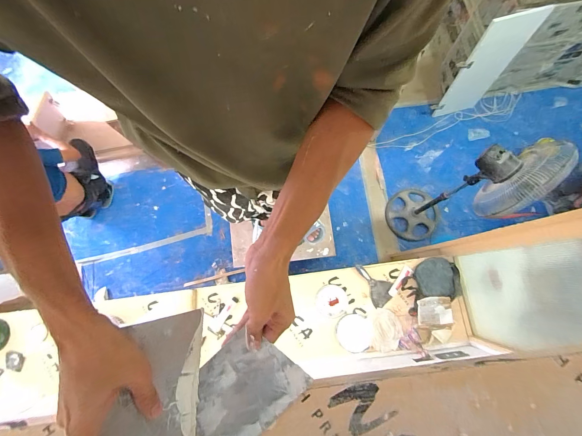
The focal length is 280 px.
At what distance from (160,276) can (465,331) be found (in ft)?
6.729

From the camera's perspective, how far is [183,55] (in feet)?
0.768

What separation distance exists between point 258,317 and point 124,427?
0.165 metres

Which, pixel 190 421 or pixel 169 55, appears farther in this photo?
pixel 190 421

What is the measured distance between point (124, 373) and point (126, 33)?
0.285 m

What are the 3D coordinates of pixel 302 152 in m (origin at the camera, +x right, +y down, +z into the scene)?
(0.014, -0.079, 0.341)

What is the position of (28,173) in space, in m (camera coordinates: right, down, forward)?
(-0.261, -0.044, 0.280)

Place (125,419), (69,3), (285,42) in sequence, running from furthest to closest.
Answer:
1. (125,419)
2. (285,42)
3. (69,3)

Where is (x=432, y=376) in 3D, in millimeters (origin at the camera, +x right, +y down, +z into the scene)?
(163, 182, 323)

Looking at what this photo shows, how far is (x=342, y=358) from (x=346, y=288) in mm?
316

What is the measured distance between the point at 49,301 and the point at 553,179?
1.521 metres

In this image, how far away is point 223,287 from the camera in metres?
1.421

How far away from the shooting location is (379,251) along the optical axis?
225.3 cm

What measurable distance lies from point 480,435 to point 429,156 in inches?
102.14

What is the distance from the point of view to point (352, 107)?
315 mm

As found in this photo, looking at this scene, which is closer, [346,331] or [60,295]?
[60,295]

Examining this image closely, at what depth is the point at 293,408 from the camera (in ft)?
1.056

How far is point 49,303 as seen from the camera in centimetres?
24.7

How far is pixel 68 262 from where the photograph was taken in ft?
0.918

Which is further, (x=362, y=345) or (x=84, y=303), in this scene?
(x=362, y=345)

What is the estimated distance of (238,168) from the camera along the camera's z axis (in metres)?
0.377

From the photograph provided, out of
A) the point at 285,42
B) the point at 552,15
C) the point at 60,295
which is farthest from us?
the point at 552,15

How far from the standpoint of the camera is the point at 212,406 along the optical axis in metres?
0.323
